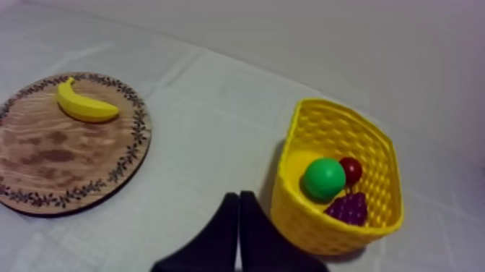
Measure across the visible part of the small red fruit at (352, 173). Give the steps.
True size ≈ 4.5 cm
Opposite edges: (348, 156), (355, 183)
Size in pixels = √((355 - 348)² + (183 - 156)²) = 28 px
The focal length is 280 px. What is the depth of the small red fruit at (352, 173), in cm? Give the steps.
Depth = focal length · true size / size in pixels = 280 · 4.5 / 28 = 45.0 cm
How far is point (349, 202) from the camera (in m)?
0.373
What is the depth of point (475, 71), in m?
0.519
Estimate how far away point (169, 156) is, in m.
0.403
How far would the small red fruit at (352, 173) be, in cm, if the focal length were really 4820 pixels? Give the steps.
Depth = focal length · true size / size in pixels = 4820 · 4.5 / 28 = 774.6 cm
